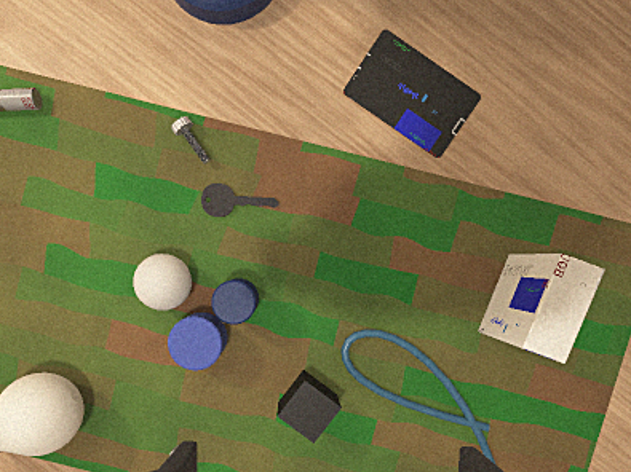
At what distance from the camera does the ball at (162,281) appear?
The estimated depth of the ball at (162,281) from the camera is 29.2 cm.
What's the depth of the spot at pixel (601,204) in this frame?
The estimated depth of the spot at pixel (601,204) from the camera is 35.5 cm.
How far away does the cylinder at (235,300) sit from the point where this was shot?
The distance between the lens and the cylinder at (235,300) is 29.9 cm.
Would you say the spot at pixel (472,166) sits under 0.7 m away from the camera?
Yes.
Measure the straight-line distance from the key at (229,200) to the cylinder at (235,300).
distance from the key at (229,200) to the cylinder at (235,300) is roughly 7.8 cm
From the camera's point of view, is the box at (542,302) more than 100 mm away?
Yes.
